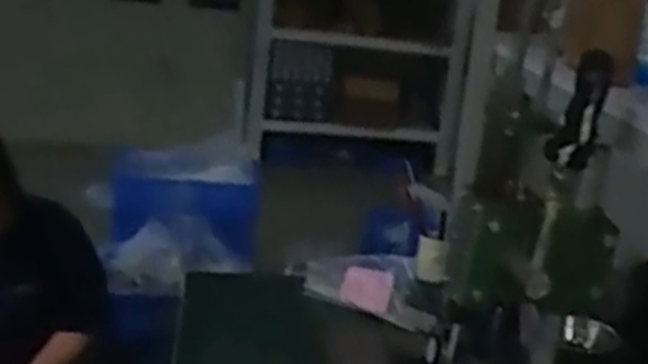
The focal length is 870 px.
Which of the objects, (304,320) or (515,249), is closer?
(515,249)

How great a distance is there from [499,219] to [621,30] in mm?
253

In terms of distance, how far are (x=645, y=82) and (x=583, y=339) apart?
22.66 inches

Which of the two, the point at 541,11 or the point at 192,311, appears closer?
the point at 541,11

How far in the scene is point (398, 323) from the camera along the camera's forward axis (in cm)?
127.5

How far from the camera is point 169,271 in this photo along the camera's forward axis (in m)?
1.833

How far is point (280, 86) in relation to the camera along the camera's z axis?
115.79 inches

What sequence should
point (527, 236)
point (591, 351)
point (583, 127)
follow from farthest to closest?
1. point (591, 351)
2. point (527, 236)
3. point (583, 127)

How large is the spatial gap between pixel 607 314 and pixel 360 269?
0.404 metres

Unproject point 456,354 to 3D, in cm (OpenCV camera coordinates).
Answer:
(15.9, 20.6, 103.4)

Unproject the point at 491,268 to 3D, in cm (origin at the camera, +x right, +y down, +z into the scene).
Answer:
(18.7, 9.6, 96.2)

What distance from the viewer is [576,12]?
0.916m

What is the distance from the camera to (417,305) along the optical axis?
4.219 feet

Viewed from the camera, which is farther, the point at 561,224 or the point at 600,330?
the point at 600,330

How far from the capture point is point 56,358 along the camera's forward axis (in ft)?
5.088

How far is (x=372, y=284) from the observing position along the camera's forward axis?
4.371 feet

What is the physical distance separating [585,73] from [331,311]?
60.5 cm

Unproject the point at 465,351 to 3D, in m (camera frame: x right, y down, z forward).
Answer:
(0.171, 0.204, 1.043)

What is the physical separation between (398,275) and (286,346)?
0.634 ft

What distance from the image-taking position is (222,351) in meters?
1.270

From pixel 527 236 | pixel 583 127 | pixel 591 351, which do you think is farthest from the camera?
pixel 591 351

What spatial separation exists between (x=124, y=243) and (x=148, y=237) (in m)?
0.052

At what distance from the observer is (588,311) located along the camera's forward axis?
133.8 cm
